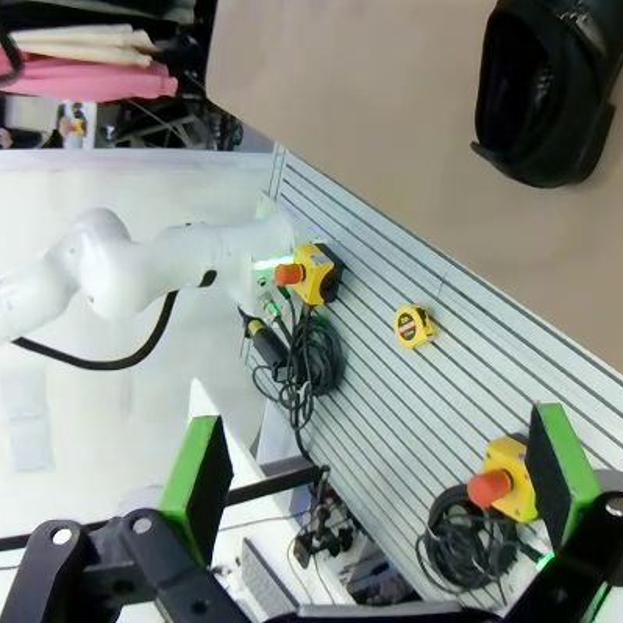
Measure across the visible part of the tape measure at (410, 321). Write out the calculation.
Actual size ≈ 5.6 cm
Endpoints: (402, 308), (422, 342)
Apparent size = √((422 - 402)² + (342 - 308)²) = 39 px
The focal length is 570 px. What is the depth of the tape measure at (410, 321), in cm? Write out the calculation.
Depth = focal length × actual size / apparent size = 570 × 5.6 / 39 = 81.8 cm
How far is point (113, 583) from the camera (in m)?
0.09
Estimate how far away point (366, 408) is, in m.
0.92
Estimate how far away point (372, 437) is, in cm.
91.3
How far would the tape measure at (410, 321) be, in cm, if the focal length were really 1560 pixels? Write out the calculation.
Depth = focal length × actual size / apparent size = 1560 × 5.6 / 39 = 224.0 cm
